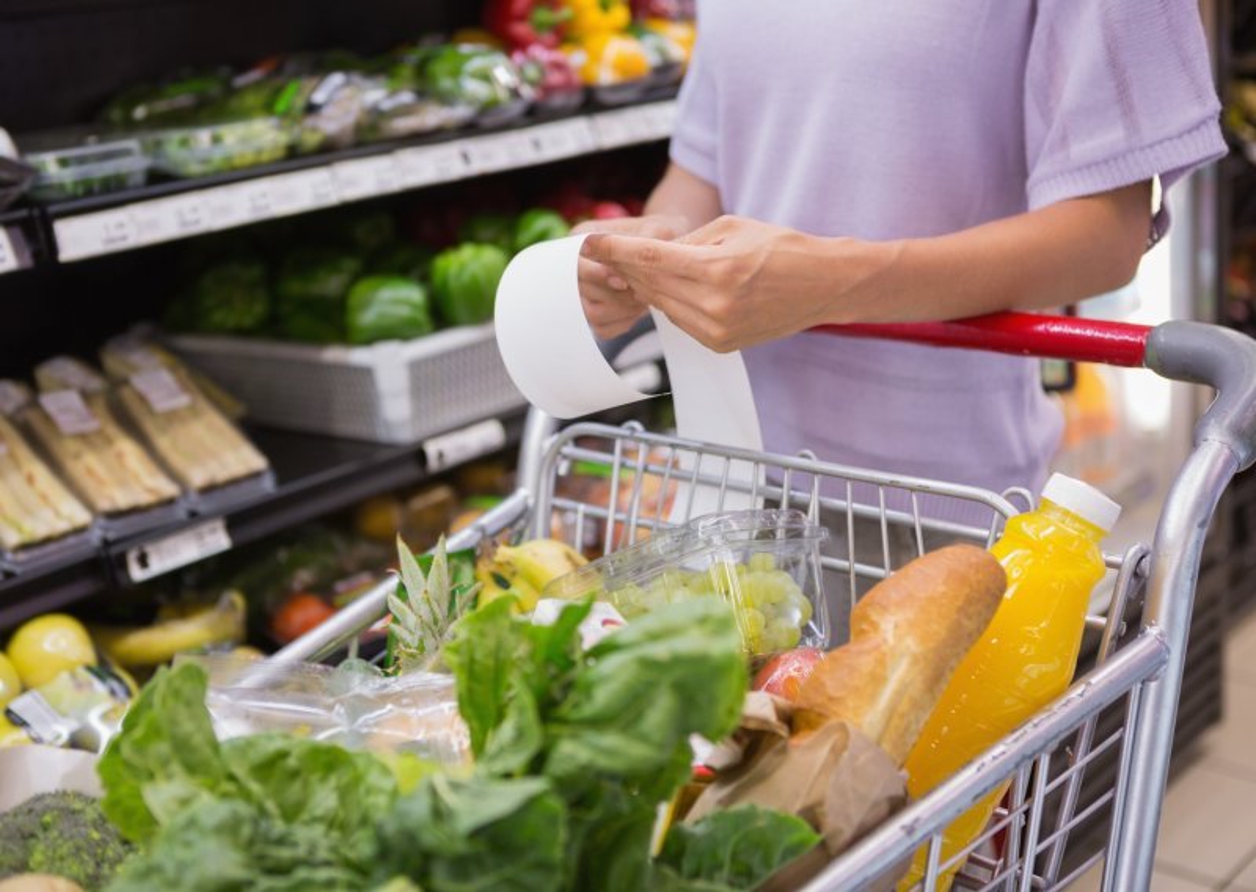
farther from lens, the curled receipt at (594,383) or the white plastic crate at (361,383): The white plastic crate
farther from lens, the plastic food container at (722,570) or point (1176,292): Point (1176,292)
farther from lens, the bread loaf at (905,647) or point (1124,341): Point (1124,341)
